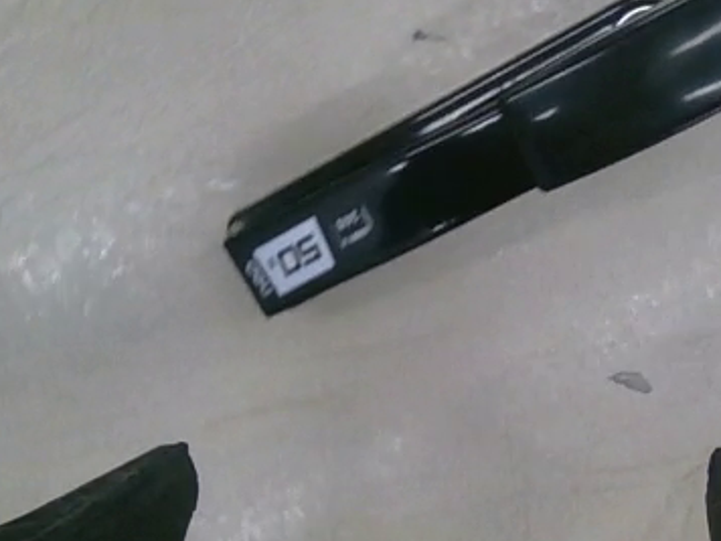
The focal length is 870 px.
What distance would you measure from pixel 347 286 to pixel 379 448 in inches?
2.09

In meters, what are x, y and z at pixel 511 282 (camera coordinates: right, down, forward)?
(0.047, 0.004, 0.267)

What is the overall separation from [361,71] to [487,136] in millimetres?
64

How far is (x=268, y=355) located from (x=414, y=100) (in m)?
0.088

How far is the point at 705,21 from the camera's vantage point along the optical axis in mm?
187

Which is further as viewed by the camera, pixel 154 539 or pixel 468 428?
pixel 468 428

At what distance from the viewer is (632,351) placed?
0.270 metres

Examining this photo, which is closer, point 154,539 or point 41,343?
point 154,539

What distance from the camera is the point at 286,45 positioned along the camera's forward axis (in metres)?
0.256

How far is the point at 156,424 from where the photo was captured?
27.5 centimetres

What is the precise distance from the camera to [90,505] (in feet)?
0.377

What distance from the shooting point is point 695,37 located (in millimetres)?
188

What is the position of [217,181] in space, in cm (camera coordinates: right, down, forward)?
(-4.0, -2.5, 26.2)

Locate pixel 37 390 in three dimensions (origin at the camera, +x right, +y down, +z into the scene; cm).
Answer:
(-9.4, 3.6, 27.3)

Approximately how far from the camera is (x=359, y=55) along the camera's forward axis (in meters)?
0.256

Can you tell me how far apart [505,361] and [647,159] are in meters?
0.077

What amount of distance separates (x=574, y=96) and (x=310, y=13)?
0.297 feet

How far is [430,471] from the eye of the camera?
0.908ft

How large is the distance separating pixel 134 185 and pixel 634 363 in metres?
0.161

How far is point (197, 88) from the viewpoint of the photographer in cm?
25.8
